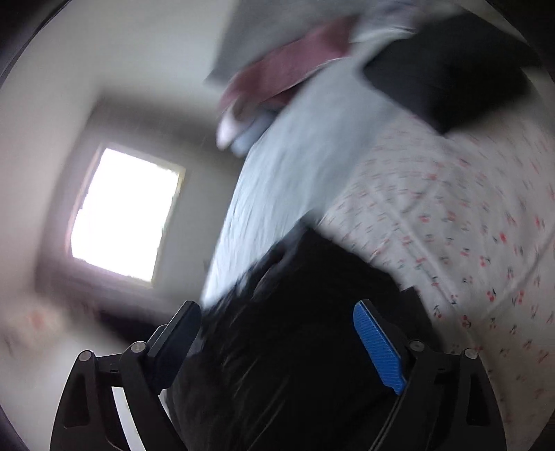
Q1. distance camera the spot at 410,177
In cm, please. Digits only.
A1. 29.2

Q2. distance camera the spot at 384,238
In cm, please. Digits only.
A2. 31.1

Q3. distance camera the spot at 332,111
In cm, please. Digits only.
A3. 59.1

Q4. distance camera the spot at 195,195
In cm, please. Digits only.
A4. 226.0

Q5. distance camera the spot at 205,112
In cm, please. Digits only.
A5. 198.0

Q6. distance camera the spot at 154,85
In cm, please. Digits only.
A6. 153.3

